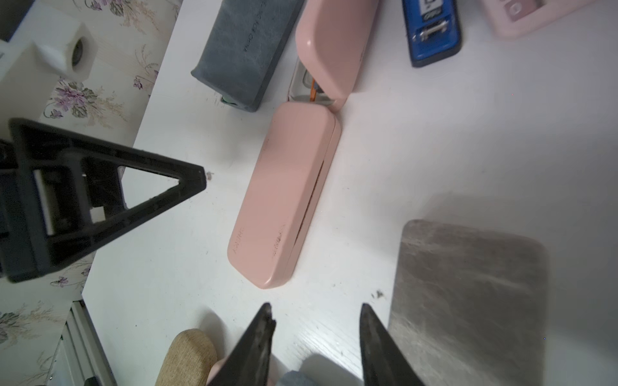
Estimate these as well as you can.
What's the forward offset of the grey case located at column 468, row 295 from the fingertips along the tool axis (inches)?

The grey case: 0.6 inches.

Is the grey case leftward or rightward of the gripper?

Pretty sure it's right.

